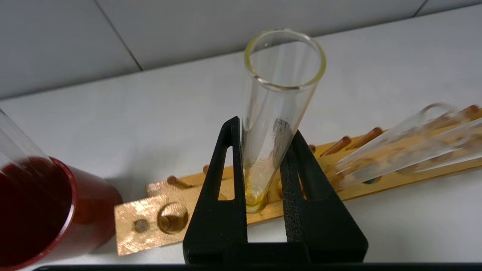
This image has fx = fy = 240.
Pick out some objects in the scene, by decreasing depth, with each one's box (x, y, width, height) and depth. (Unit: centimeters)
- red cup: [0, 157, 122, 114]; 23.3 cm
- wooden test tube rack: [115, 105, 367, 151]; 17.5 cm

